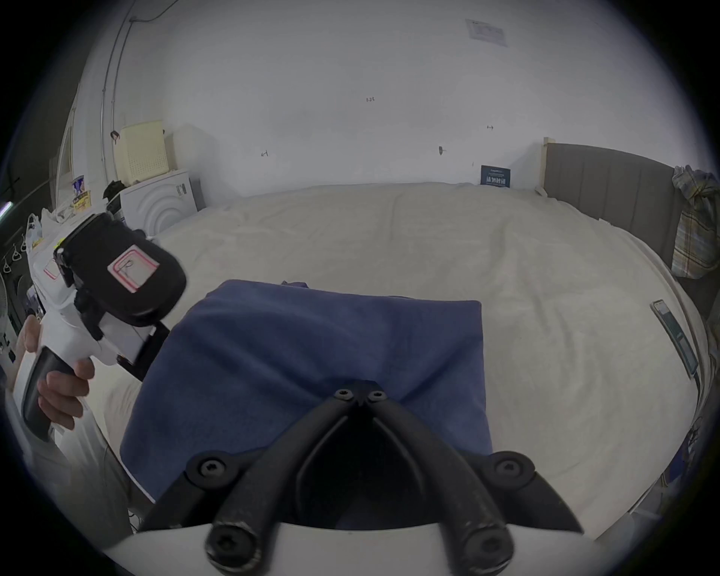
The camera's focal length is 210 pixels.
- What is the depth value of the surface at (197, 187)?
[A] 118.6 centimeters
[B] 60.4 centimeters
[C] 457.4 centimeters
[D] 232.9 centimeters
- A
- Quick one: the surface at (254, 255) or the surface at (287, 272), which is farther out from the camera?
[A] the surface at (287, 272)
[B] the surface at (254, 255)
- B
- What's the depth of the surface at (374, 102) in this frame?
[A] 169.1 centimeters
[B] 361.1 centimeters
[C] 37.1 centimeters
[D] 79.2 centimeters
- D
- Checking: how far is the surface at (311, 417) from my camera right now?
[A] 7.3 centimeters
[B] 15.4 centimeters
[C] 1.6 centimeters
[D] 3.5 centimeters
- A
